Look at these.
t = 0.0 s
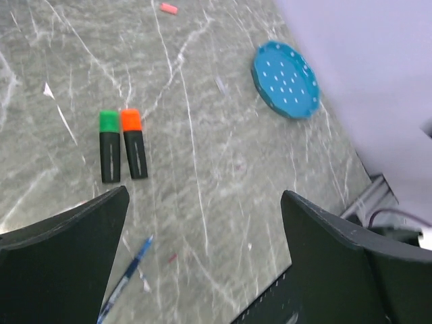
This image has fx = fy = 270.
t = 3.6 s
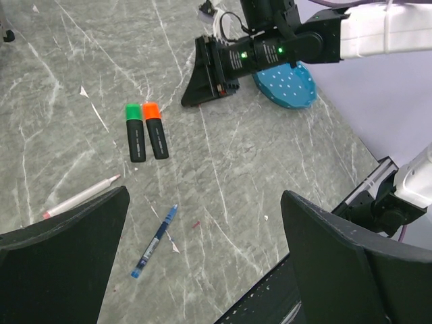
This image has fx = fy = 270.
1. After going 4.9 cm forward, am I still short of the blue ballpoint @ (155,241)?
yes
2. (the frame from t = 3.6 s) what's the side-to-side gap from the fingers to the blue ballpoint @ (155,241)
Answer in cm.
8.0 cm to the left
